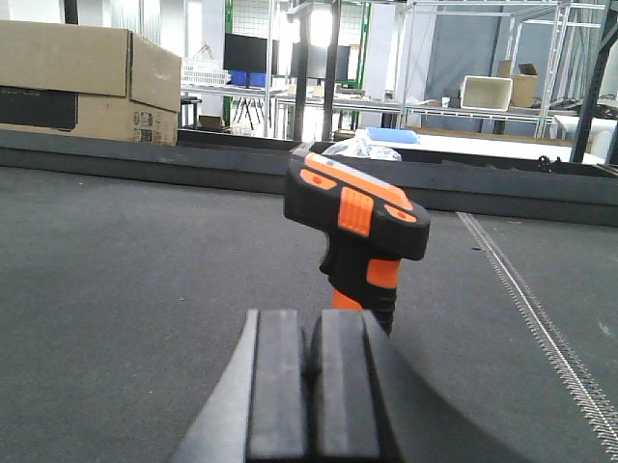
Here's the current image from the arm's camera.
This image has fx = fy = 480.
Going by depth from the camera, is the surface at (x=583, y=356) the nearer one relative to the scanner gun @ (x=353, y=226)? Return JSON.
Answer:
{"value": false}
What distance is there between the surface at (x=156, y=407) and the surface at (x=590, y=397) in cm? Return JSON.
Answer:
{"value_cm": 34.3}
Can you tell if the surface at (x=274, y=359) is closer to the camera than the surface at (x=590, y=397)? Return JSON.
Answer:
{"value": true}
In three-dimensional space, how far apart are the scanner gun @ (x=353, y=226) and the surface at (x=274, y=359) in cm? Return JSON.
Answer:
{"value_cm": 21.8}
